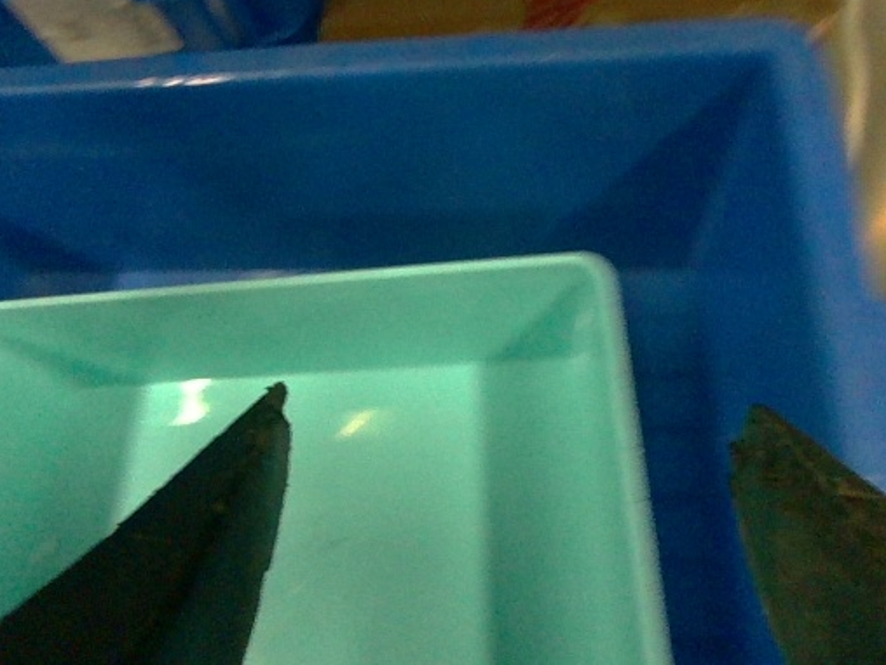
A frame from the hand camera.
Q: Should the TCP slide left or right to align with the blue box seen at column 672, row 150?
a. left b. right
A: b.
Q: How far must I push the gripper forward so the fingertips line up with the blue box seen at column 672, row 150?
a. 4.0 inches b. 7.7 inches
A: b.
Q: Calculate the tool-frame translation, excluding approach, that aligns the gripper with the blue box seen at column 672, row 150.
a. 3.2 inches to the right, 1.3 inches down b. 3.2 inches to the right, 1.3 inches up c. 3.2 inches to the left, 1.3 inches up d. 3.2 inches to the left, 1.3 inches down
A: a.
